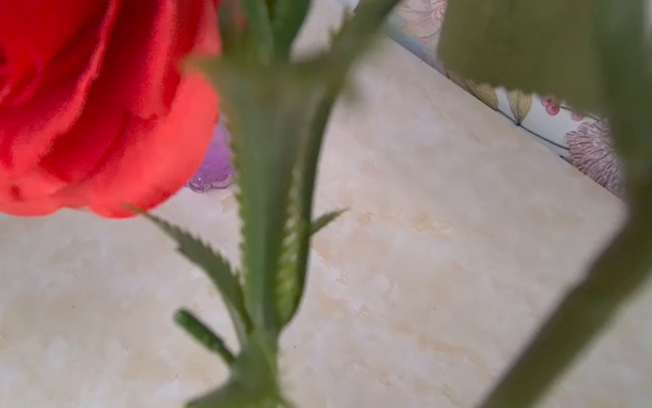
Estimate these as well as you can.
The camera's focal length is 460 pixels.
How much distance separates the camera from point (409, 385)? That's 345 millimetres.
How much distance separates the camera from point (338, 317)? That's 357 millimetres.
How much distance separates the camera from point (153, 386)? That's 305 millimetres.
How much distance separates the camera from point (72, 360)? That's 302 millimetres.
